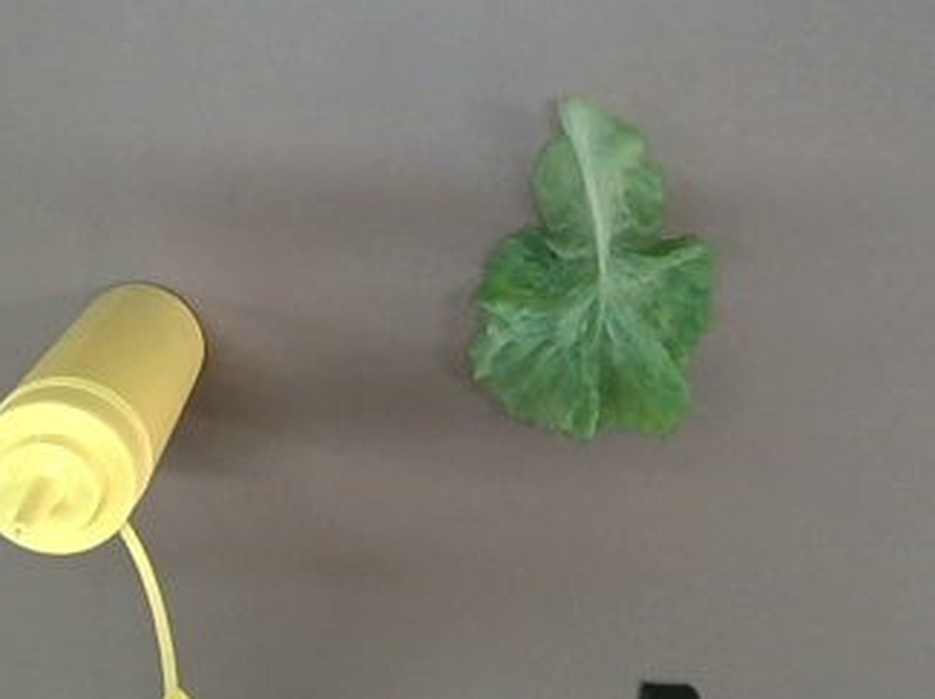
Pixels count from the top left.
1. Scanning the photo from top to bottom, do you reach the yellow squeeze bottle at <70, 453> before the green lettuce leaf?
no
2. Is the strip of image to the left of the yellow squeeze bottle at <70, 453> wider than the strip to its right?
no
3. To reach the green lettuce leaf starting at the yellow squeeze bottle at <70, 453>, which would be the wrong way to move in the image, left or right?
left
